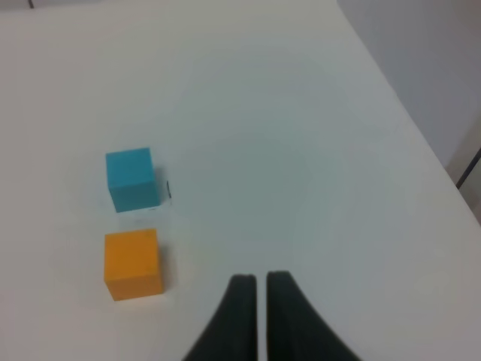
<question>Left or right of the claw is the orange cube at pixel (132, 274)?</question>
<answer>left</answer>
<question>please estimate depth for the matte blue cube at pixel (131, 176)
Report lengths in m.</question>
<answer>0.40 metres</answer>
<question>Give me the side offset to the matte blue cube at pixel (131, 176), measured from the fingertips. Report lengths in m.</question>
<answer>left by 0.09 metres</answer>
